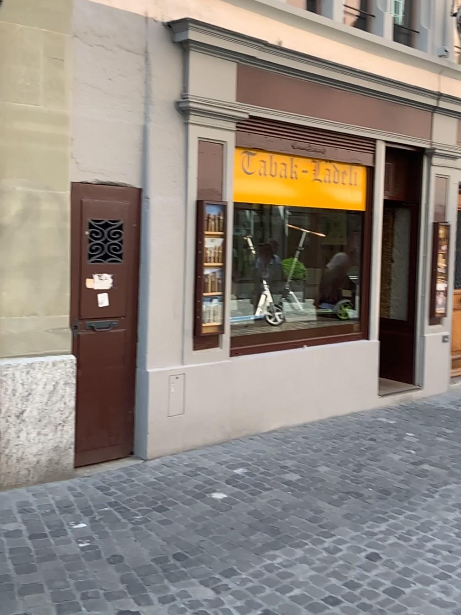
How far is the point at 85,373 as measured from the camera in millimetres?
4968

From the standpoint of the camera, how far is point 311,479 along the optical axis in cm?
494

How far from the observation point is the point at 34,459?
4.69 metres

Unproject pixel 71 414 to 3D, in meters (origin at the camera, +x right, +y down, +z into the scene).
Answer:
(-1.02, 0.68, 4.82)

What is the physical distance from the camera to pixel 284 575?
359 cm

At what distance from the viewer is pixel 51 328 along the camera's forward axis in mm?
4746

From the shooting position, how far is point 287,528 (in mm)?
4154

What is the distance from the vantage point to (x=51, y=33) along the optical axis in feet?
15.0

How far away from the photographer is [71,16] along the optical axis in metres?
4.67

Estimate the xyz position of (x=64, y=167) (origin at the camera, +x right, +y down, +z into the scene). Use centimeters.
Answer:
(-106, -90, 472)

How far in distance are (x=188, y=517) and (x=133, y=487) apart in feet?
1.98

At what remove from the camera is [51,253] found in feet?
15.5

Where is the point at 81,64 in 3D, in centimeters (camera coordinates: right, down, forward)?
(-97, -159, 477)
